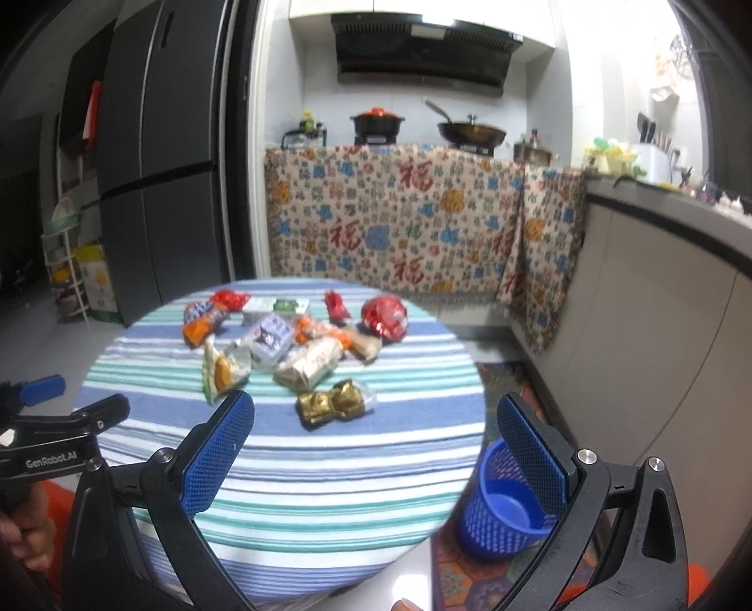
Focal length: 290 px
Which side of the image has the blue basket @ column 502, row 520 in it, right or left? right
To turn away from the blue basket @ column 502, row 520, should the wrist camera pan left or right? left
